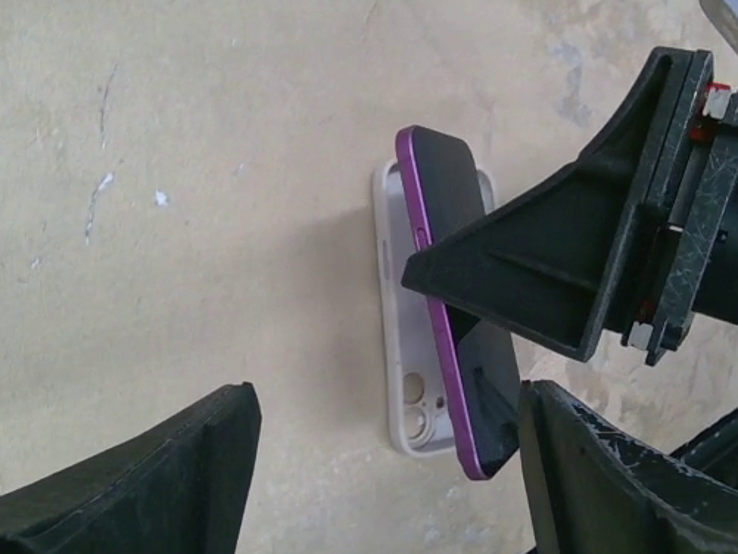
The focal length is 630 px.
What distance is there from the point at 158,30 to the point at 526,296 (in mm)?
192

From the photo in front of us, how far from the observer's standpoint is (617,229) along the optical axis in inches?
7.37

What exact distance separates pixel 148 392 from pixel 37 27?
148 millimetres

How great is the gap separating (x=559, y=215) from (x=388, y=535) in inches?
7.33

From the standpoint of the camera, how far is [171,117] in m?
0.277

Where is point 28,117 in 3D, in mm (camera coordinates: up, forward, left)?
(60, 250, 128)

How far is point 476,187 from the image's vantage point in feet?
0.945

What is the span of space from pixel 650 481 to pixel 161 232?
229 millimetres

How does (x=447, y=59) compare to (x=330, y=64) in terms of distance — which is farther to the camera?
(x=447, y=59)

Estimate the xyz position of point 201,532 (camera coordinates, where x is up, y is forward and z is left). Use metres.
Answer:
(-0.044, 0.112, 0.029)

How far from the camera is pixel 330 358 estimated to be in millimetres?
302

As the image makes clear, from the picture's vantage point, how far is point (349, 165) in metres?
0.317

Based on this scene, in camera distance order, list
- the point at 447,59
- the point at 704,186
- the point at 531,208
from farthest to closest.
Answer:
the point at 447,59 > the point at 531,208 > the point at 704,186

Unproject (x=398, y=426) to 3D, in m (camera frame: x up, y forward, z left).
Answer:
(-0.073, 0.310, -0.015)

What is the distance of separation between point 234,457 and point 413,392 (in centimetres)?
20.0

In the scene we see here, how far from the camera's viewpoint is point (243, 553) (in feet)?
0.897

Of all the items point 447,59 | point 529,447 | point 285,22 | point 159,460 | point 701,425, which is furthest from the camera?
point 701,425

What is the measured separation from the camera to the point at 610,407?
397mm

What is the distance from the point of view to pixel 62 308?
25.0 cm

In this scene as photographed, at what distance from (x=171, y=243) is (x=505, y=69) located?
0.225 m

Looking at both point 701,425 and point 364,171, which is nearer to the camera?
point 364,171

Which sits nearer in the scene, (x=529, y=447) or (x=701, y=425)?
(x=529, y=447)

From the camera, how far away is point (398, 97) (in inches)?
13.25
